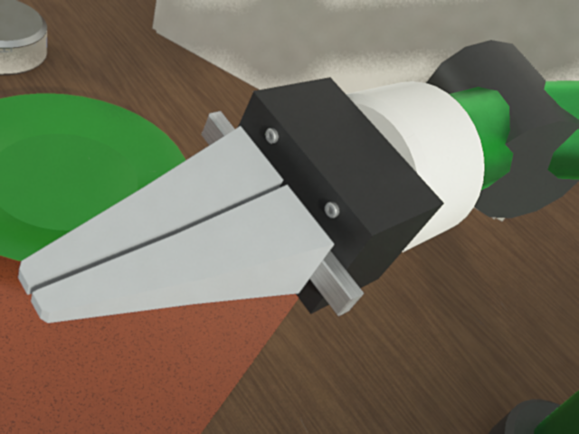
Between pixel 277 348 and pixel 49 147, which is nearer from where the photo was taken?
pixel 277 348

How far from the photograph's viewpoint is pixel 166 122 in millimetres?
565

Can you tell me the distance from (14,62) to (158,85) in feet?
0.427

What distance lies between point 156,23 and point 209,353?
41.4 cm

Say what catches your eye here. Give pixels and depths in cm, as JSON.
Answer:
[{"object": "plate", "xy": [71, 165], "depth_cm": 48.5}]

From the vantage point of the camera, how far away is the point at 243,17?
614 mm

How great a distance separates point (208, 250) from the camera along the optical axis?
17.8 centimetres

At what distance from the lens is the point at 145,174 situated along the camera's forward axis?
0.497m

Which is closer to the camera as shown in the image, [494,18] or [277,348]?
[277,348]

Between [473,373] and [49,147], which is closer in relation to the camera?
[473,373]

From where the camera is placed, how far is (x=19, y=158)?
47.4 centimetres

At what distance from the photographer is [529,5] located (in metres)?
0.491

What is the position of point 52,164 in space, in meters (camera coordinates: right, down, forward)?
(-0.186, -0.042, 0.480)

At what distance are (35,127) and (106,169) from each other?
0.070m

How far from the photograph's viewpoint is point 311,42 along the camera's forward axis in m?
0.595

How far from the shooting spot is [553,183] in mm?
296

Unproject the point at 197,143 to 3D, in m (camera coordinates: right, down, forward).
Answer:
(-0.084, -0.067, 0.557)

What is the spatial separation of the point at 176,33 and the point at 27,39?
6.70 inches
